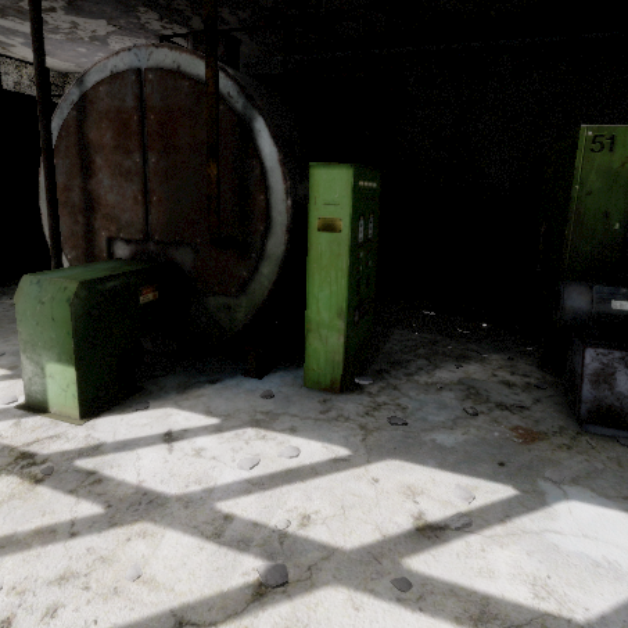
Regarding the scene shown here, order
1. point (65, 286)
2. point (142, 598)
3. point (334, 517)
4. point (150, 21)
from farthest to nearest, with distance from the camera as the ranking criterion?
point (150, 21)
point (65, 286)
point (334, 517)
point (142, 598)

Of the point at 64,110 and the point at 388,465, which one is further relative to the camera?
the point at 64,110

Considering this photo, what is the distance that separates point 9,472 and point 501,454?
157 inches

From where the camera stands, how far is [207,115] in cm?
422

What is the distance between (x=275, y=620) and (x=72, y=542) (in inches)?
54.7

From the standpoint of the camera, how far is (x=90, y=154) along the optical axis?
5300 millimetres

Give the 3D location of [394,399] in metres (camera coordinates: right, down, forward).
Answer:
(0.87, 0.91, 4.87)

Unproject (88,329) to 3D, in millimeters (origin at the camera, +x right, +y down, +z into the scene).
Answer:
(-2100, 123, 4180)

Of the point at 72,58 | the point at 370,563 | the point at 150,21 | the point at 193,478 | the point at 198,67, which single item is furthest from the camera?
the point at 72,58

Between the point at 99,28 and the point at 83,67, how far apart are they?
5.77 meters

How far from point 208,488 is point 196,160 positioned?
3.35m

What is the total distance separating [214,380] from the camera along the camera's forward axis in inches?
206

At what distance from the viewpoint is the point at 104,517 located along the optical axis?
312cm

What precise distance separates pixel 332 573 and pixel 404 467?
1.20m

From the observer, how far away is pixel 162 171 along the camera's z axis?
5002mm

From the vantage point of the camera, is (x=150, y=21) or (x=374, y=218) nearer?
(x=374, y=218)

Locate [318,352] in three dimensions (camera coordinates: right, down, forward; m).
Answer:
(0.05, 0.41, 4.95)

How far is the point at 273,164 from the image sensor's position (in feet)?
14.9

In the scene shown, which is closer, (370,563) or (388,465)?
(370,563)

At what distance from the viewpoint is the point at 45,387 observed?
4355mm

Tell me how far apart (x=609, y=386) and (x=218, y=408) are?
12.7 ft

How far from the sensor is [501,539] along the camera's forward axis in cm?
301

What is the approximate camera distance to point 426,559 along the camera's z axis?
2850mm
